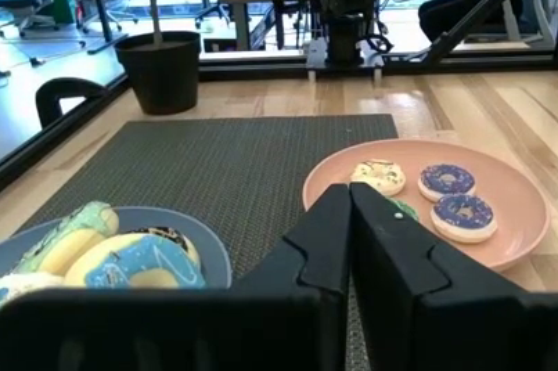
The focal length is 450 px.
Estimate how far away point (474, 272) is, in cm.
6.4
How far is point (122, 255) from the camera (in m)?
0.22
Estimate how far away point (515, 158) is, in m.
0.45
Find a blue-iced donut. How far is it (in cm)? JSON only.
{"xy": [463, 215], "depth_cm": 33.9}
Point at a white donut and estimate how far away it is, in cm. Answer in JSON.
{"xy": [377, 172], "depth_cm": 38.9}
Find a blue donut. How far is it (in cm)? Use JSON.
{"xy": [447, 179], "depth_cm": 38.7}
